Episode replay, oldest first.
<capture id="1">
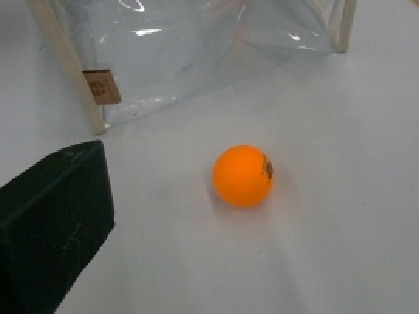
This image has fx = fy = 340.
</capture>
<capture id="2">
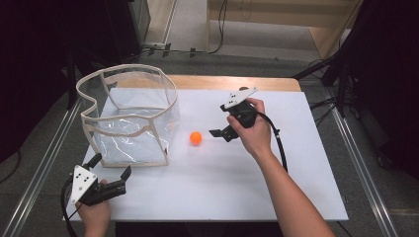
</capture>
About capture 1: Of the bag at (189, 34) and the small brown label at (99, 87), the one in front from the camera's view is the small brown label.
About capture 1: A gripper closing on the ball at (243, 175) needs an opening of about 4 cm.
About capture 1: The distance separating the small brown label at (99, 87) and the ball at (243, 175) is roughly 12 cm.
